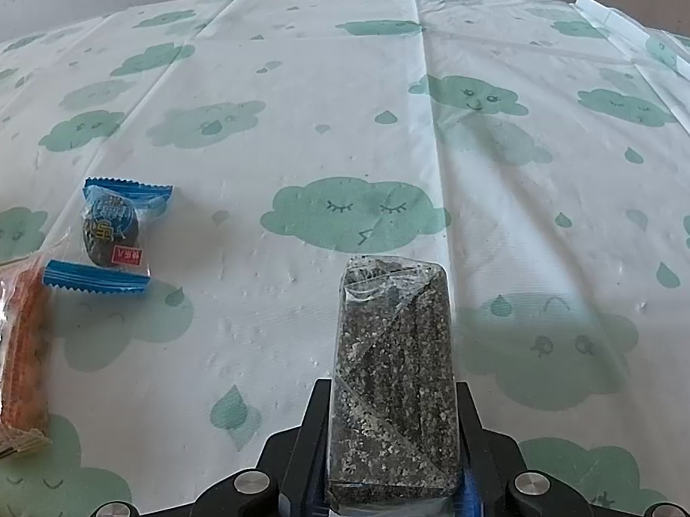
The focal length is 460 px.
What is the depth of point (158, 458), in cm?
11.6
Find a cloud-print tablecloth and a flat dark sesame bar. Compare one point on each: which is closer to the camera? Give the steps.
Cloud-print tablecloth: at (537, 128), depth ≈ 22.9 cm
Flat dark sesame bar: at (394, 376), depth ≈ 9.6 cm
Compare the depths: 9.6 < 22.9
Closer to the camera: flat dark sesame bar
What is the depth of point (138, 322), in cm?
14.6
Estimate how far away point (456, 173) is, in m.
0.200
